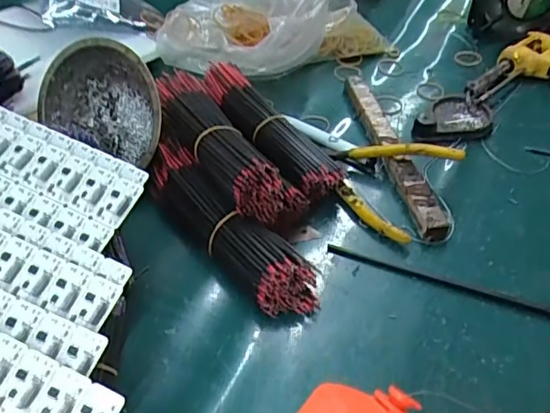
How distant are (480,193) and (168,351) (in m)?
0.319

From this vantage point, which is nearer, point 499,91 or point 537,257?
point 537,257

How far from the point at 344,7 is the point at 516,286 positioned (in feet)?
1.199

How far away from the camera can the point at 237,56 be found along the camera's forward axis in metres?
0.539

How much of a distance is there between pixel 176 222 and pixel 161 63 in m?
0.225

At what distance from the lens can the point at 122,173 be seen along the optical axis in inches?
14.49

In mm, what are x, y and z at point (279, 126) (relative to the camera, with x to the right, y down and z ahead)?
(5, -71, 487)

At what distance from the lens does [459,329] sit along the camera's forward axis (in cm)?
39.1

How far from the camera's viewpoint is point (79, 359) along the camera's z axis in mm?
285

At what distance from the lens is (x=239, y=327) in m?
0.387

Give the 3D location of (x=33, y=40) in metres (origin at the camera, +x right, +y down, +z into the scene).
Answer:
(-0.255, -0.175, 0.587)

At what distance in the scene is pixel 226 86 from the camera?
52.0 centimetres

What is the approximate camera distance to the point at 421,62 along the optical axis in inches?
26.64

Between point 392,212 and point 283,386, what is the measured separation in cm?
19.3

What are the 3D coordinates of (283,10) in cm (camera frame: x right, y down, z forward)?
(0.9, -19.8, 55.2)

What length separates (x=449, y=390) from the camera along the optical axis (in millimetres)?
357

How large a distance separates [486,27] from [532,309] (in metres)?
0.470

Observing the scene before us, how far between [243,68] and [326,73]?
0.112 m

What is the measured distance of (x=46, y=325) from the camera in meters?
0.296

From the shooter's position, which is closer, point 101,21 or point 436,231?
point 436,231

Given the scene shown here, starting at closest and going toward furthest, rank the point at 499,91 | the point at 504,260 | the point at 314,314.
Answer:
the point at 314,314 < the point at 504,260 < the point at 499,91

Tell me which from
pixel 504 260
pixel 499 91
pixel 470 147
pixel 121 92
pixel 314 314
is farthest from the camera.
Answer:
pixel 499 91

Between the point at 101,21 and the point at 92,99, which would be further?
the point at 101,21
